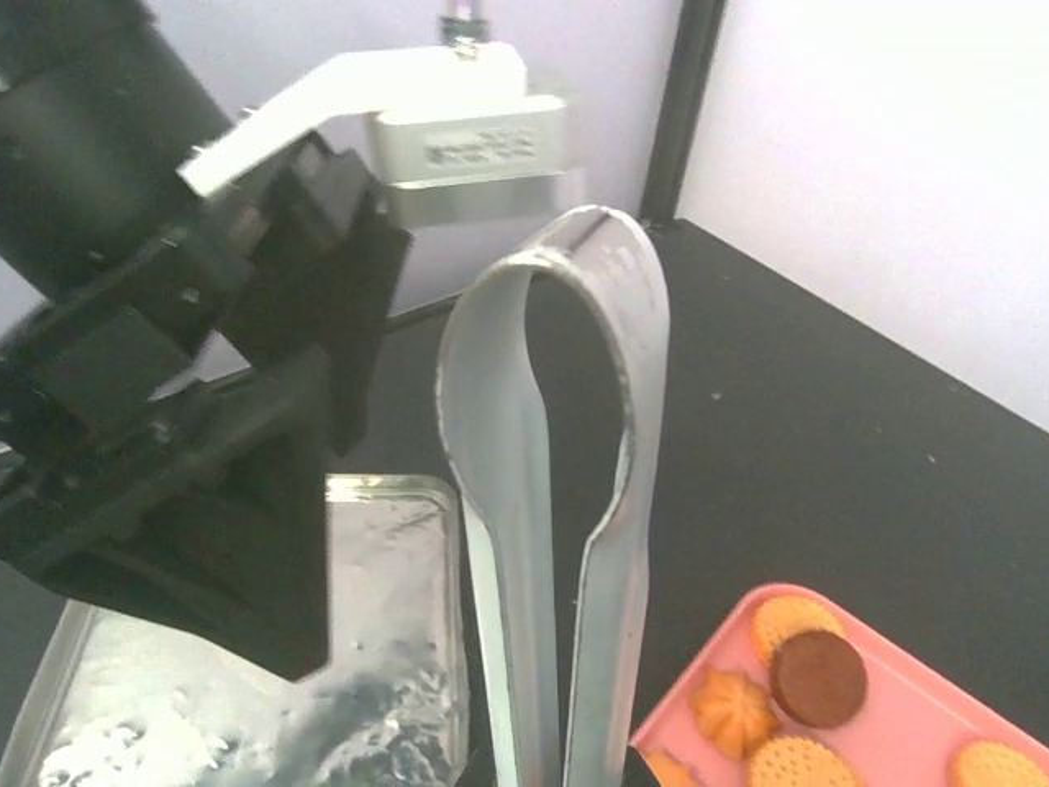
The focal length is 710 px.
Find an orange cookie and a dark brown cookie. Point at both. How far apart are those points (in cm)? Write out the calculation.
Orange cookie: at (730, 704), depth: about 32.8 cm
Dark brown cookie: at (817, 663), depth: about 33.2 cm
Gap in the image plane: about 4.6 cm
Depth gap = 33.2 - 32.8 = 0.4 cm
Distance = sqrt(gap in the image plane^2 + depth gap^2) = sqrt(4.6^2 + 0.4^2) = 4.6 cm
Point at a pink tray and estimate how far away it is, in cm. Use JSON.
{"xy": [918, 720], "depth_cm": 34.3}
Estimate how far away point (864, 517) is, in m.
0.45
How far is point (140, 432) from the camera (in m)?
0.12
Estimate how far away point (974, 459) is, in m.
0.50
